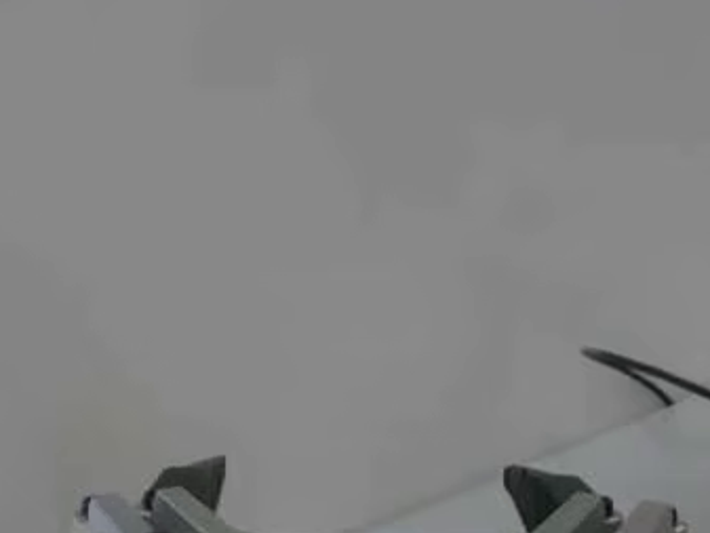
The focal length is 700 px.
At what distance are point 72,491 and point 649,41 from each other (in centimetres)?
67.7

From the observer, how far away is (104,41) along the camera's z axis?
1.936 feet

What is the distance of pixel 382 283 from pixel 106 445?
0.980 ft

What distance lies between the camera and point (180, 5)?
0.595 metres

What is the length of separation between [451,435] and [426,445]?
27mm

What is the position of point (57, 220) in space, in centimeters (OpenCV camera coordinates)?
(-26.0, -4.0, 60.0)

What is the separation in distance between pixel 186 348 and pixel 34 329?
0.136 m

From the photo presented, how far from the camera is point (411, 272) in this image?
647 mm

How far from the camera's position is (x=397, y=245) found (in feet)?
2.106

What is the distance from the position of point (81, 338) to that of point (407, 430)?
0.317m

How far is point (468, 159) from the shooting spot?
0.641 meters

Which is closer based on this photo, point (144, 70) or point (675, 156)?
point (144, 70)

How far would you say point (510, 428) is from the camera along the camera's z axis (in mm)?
679

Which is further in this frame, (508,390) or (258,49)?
(508,390)

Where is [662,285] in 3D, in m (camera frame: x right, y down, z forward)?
(0.297, 0.019, 0.680)

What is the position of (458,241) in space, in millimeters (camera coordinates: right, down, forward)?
(95, -22, 649)

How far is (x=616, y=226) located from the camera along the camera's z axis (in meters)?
0.667

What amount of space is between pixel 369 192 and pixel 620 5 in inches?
11.01

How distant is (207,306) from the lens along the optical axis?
2.054ft

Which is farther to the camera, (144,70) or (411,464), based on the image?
(411,464)

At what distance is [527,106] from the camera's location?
0.643 m
